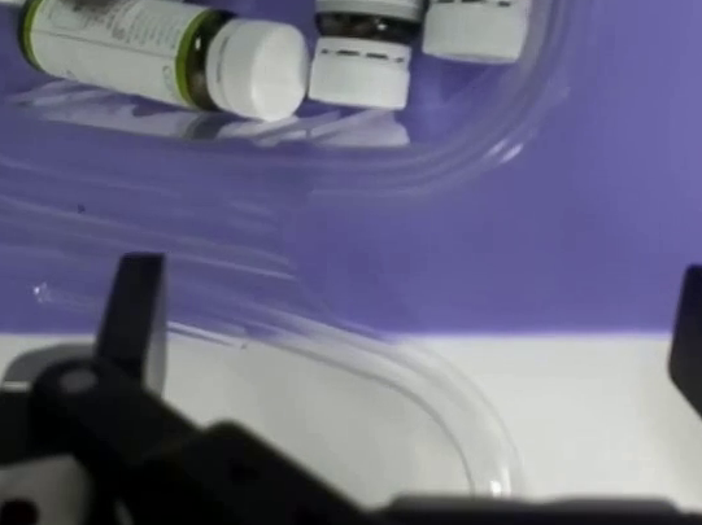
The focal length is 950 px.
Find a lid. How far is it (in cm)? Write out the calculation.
Location: (362, 68)
Edges: (311, 69), (409, 78)
Apparent size = √((409 − 311)² + (78 − 69)²) = 98 px
True size ≈ 2.1 cm
Depth = focal length × true size ÷ apparent size = 950 × 2.1 ÷ 98 = 20.4 cm
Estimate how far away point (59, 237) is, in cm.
27.3
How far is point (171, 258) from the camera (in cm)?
25.6
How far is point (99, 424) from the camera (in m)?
0.107
